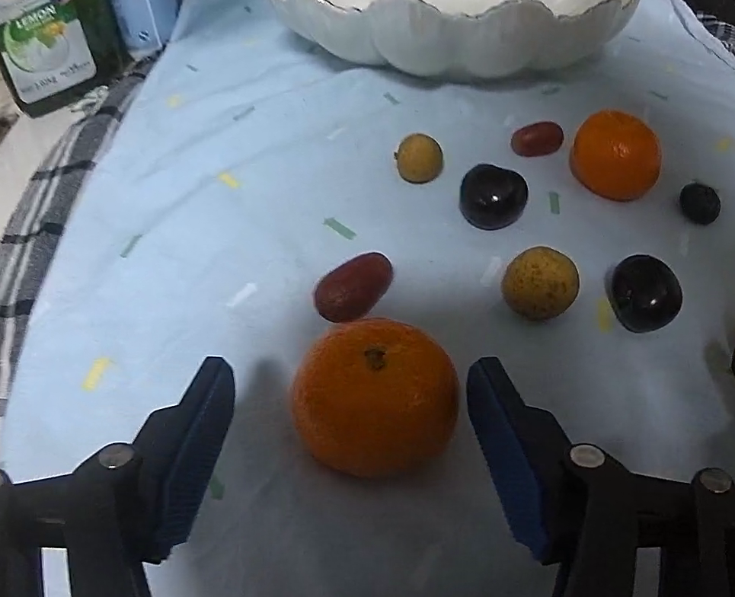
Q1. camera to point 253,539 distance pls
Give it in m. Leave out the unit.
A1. 0.12

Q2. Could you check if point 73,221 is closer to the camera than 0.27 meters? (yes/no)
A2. yes

